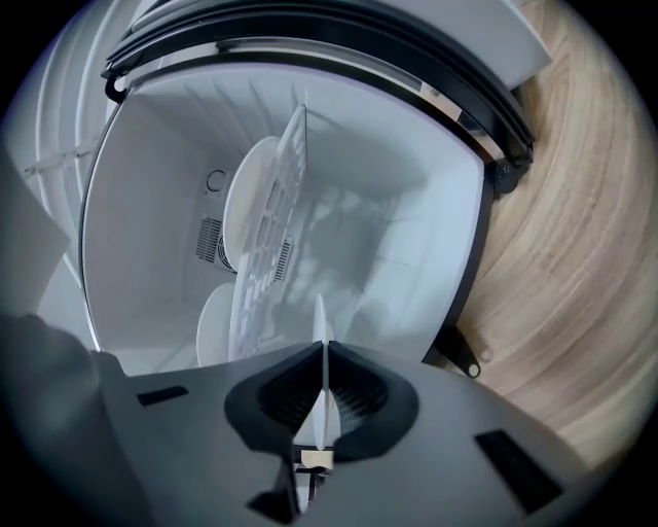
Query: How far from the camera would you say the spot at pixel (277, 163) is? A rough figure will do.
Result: About 11 cm.
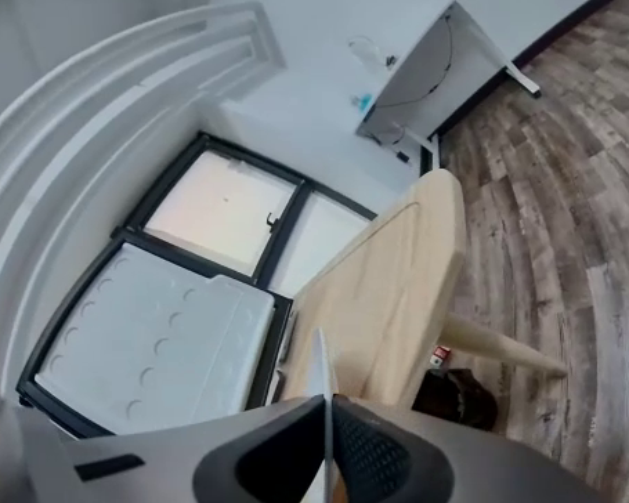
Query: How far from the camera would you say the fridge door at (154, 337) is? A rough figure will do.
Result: About 32 cm.
